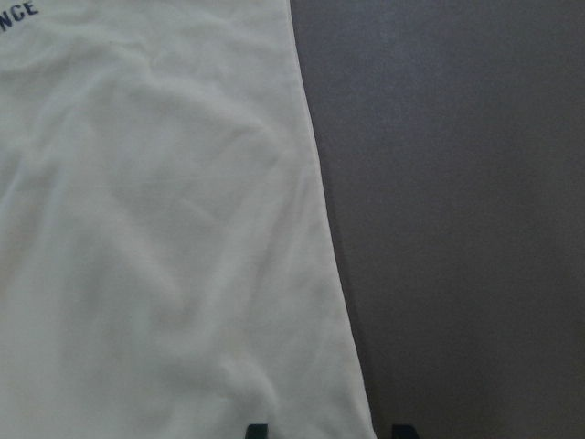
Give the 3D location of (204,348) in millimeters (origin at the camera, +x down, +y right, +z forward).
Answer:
(49, -34, 160)

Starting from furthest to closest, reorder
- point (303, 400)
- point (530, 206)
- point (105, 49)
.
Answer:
point (105, 49) > point (530, 206) > point (303, 400)

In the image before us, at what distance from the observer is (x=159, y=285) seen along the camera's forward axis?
0.168 metres

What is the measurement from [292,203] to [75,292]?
0.094 metres

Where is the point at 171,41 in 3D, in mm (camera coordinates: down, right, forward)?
(-85, -59, 203)

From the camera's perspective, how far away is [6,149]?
0.185 m

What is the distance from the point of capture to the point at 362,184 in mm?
180

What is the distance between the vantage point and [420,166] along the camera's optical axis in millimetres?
181

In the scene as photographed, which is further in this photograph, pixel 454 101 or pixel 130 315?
pixel 454 101

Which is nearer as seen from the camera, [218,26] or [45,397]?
[45,397]

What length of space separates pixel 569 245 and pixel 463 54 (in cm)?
9.6

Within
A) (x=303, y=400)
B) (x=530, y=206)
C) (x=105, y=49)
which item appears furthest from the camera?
(x=105, y=49)

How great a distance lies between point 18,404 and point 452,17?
0.808ft

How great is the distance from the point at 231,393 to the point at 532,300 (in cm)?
12.0

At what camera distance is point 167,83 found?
19.6cm

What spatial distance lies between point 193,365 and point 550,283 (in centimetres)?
14.2

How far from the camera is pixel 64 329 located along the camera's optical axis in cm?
16.3

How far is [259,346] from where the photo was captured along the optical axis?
160 millimetres

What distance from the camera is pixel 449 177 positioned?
0.588 ft

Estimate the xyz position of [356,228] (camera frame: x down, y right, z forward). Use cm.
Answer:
(0.4, 2.6, 17.4)

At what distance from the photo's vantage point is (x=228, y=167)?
183mm

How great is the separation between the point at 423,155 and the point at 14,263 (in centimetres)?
17.6

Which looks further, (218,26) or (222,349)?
(218,26)
